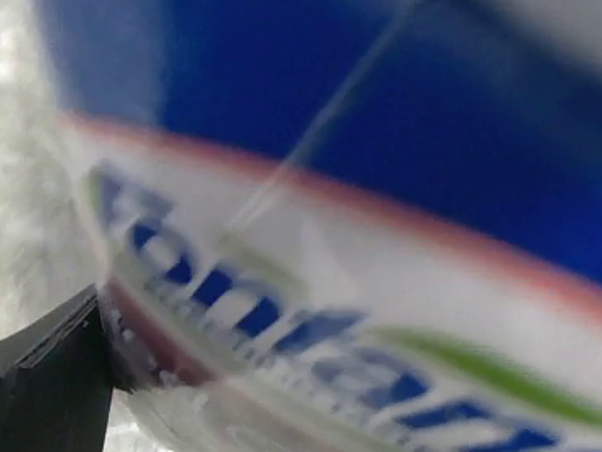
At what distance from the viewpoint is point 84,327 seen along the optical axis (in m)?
0.11

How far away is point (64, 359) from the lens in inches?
4.08

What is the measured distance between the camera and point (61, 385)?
102 millimetres

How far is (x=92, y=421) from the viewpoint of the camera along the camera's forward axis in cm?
11.8
